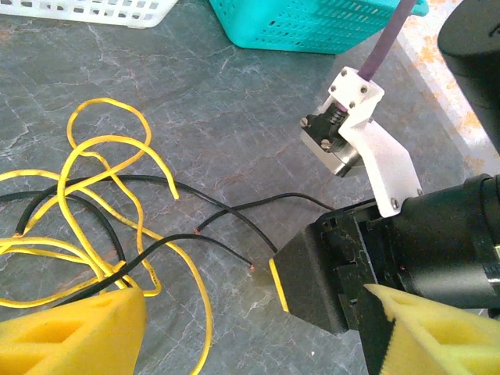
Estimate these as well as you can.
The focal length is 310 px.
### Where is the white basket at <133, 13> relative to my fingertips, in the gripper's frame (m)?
It's 0.094 m to the left, 0.091 m up and 0.206 m forward in the gripper's frame.

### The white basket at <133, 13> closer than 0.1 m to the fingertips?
No

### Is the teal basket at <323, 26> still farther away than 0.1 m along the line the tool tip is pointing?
Yes

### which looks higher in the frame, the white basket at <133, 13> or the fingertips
The white basket at <133, 13> is higher in the frame.

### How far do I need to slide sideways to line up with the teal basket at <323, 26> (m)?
0.076 m to the right, more or less.

